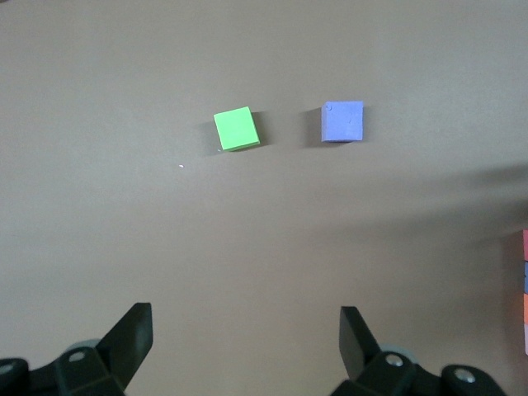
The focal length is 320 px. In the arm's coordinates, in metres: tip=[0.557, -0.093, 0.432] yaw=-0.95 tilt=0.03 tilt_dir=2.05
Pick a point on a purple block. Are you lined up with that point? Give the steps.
Purple block: pixel (341, 117)
Going straight down, the gripper lands at: (269, 215)
Error right in the picture: about 0.122 m
Error up in the picture: about 0.166 m
Picture right, in the arm's axes = (cos(yaw), sin(yaw)) = (cos(-0.95), sin(-0.95)) = (0.582, -0.813)
Picture up, in the arm's axes = (-sin(yaw), cos(yaw)) = (0.813, 0.582)
Move = error right * picture right + error up * picture up = 0.122 * (0.582, -0.813) + 0.166 * (0.813, 0.582) = (0.206, -0.003) m
Goal = tip + move = (0.557, -0.093) + (0.206, -0.003) = (0.763, -0.096) m
Distance to move = sqrt(0.206^2 + (-0.003)^2) = 0.206 m
Lined up (within 0.02 m)? 0.206 >= 0.02, so no
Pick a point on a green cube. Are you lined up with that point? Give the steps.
Green cube: pixel (235, 125)
Going straight down, the gripper lands at: (269, 215)
Error right in the picture: about -0.051 m
Error up in the picture: about 0.157 m
Picture right, in the arm's axes = (cos(yaw), sin(yaw)) = (cos(-0.95), sin(-0.95)) = (0.582, -0.813)
Picture up, in the arm's axes = (-sin(yaw), cos(yaw)) = (0.813, 0.582)
Move = error right * picture right + error up * picture up = -0.051 * (0.582, -0.813) + 0.157 * (0.813, 0.582) = (0.098, 0.133) m
Goal = tip + move = (0.557, -0.093) + (0.098, 0.133) = (0.655, 0.040) m
Distance to move = sqrt(0.098^2 + 0.133^2) = 0.165 m
Lined up (within 0.02 m)? 0.165 >= 0.02, so no
